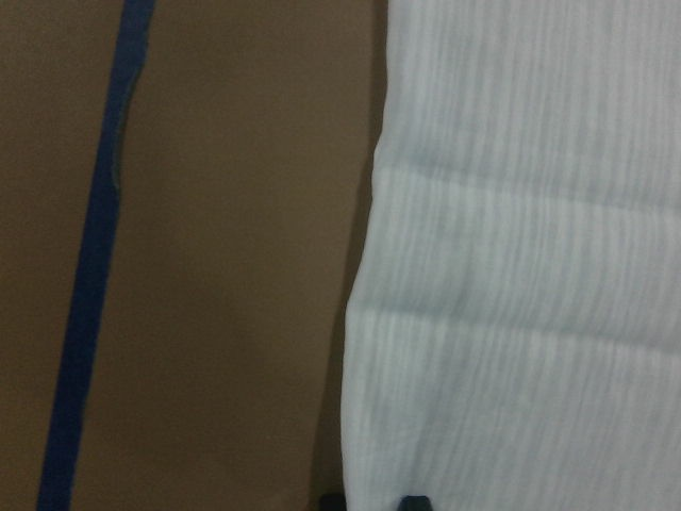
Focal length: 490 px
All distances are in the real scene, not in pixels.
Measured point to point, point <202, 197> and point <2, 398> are 85mm apart.
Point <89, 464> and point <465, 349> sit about 119mm from each other.
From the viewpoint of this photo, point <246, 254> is 152mm away.
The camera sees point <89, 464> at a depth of 148mm.
